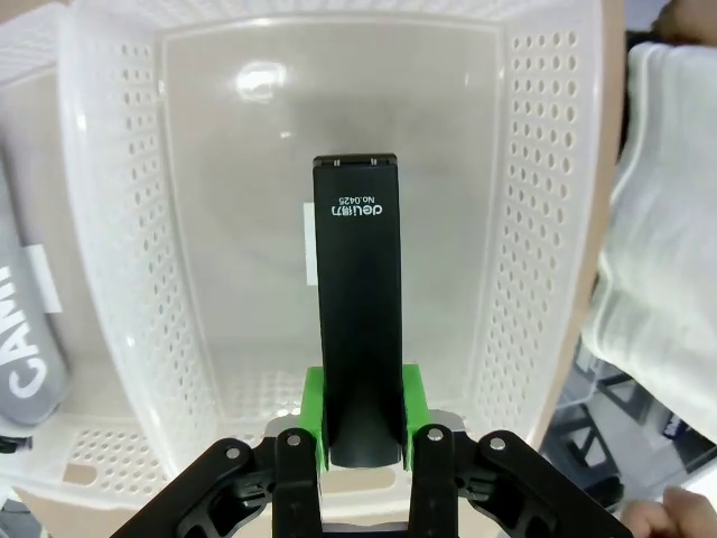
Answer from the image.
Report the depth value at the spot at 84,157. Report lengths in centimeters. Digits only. 12.8
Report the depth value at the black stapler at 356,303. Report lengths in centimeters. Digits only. 12.5
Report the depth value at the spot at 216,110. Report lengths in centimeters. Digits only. 18.9
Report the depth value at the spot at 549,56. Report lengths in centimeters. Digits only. 15.4
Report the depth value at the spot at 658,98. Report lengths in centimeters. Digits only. 25.0
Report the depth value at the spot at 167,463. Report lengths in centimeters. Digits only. 18.9
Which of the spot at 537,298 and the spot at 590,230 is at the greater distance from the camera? spot at 590,230
